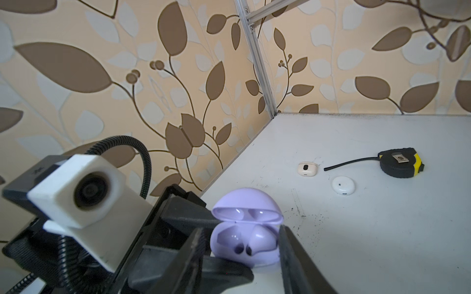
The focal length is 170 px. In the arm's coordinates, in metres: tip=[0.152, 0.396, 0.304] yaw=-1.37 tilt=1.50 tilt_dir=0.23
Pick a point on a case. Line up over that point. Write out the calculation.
Case: pixel (229, 254)
Going straight down, the gripper lands: below the image
Error right in the image ≈ -0.014 m
Error up in the image ≈ 0.001 m
Image right, in the arm's axes = (cos(yaw), sin(yaw)) = (cos(-1.37), sin(-1.37)) = (0.199, -0.980)
Image up, in the arm's axes = (-sin(yaw), cos(yaw)) = (0.980, 0.199)
Move = error right * image right + error up * image up = -0.014 * (0.199, -0.980) + 0.001 * (0.980, 0.199) = (-0.002, 0.014) m
New position = tip + move = (0.152, 0.396) + (-0.002, 0.014) = (0.150, 0.410) m
Length of the move = sqrt((-0.002)^2 + 0.014^2) = 0.014 m
Lined up before moving (within 0.02 m)? 0.014 < 0.02, so yes
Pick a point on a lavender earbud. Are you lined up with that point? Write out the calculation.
Lavender earbud: pixel (262, 238)
Going straight down, the gripper lands: below the image
Error right in the image ≈ 0.010 m
Error up in the image ≈ 0.003 m
Image right, in the arm's axes = (cos(yaw), sin(yaw)) = (cos(-1.37), sin(-1.37)) = (0.199, -0.980)
Image up, in the arm's axes = (-sin(yaw), cos(yaw)) = (0.980, 0.199)
Move = error right * image right + error up * image up = 0.010 * (0.199, -0.980) + 0.003 * (0.980, 0.199) = (0.005, -0.009) m
New position = tip + move = (0.152, 0.396) + (0.005, -0.009) = (0.157, 0.387) m
Length of the move = sqrt(0.005^2 + (-0.009)^2) = 0.010 m
Lined up (within 0.02 m)? 0.010 < 0.02, so yes
